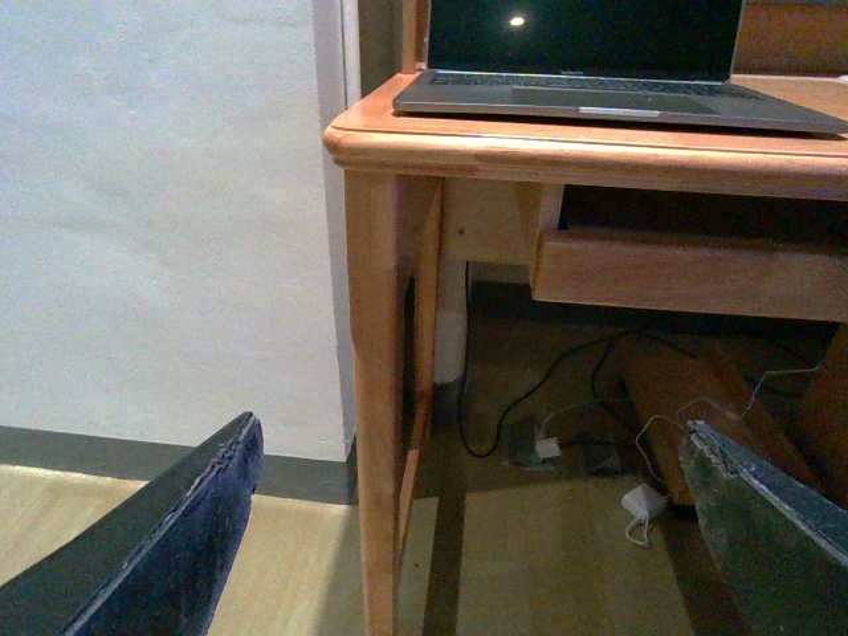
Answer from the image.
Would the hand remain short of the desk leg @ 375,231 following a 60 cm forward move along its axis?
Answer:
no
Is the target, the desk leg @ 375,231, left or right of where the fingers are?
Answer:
left
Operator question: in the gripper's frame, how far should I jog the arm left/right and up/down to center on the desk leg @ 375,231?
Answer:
left: 4.1 cm; down: 5.6 cm
